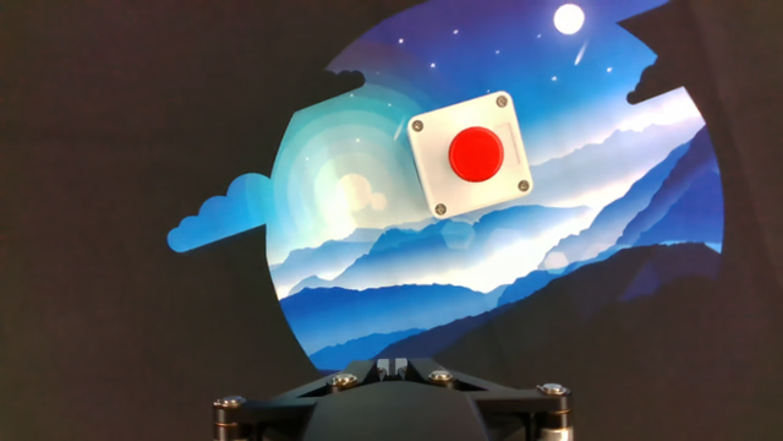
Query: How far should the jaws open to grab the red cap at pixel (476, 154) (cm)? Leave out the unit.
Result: 3.3
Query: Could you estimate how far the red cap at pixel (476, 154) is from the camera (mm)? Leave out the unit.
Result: 339
